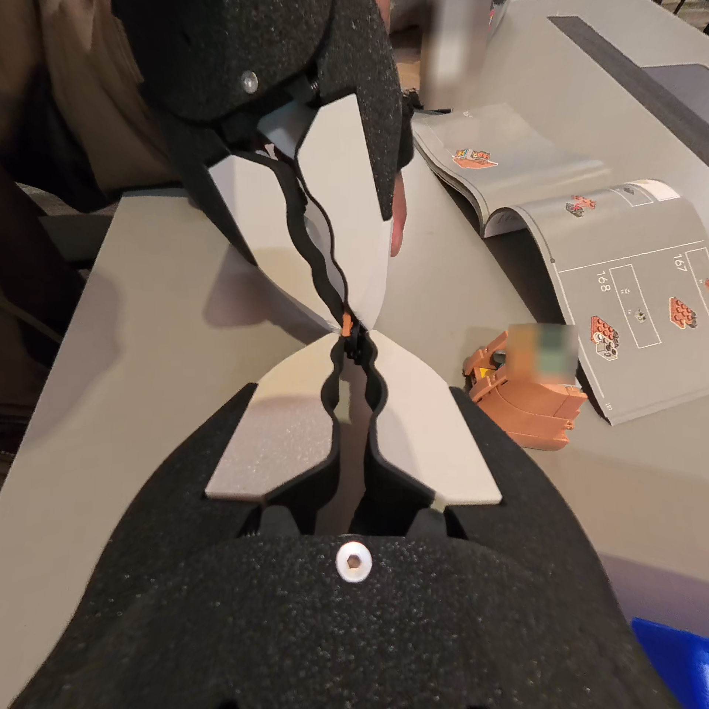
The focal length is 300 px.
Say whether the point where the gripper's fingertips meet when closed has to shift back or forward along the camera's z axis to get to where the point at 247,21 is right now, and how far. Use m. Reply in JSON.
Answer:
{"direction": "back", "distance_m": 0.052}

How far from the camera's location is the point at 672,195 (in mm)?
215

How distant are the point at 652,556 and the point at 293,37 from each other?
0.875ft

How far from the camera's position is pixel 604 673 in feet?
0.130

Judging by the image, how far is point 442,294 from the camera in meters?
0.226

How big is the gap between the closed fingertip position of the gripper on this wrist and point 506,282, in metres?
0.154

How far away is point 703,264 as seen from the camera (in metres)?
0.205

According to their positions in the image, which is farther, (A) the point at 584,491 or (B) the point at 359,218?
(A) the point at 584,491

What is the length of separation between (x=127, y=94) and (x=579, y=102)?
46.4cm

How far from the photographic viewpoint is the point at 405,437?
0.256 feet

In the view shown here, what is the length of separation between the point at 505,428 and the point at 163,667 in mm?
160

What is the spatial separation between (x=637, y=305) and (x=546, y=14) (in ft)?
1.964

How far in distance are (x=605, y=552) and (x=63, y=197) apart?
19.55 inches

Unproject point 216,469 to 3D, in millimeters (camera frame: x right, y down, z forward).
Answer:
(-32, 26, 68)

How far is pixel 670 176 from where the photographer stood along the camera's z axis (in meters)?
0.286

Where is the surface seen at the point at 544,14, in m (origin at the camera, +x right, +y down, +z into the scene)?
(0.305, -0.546, 0.478)

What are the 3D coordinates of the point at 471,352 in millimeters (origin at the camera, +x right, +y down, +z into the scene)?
(79, -2, 203)

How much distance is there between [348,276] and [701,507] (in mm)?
222

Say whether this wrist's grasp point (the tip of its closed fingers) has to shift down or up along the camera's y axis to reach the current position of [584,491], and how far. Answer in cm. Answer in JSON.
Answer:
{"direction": "down", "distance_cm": 8.3}

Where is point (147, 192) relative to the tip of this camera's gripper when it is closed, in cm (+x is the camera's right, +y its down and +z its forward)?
(-19.6, -14.6, 13.9)

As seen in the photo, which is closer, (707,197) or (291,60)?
(291,60)

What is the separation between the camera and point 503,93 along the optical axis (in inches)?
14.35

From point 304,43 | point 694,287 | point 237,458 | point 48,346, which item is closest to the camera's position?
point 237,458

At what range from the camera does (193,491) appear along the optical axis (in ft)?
0.209

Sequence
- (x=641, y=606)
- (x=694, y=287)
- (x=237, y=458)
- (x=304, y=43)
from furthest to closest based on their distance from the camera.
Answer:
1. (x=694, y=287)
2. (x=641, y=606)
3. (x=304, y=43)
4. (x=237, y=458)

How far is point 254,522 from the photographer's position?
2.42 inches

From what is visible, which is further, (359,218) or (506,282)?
(506,282)
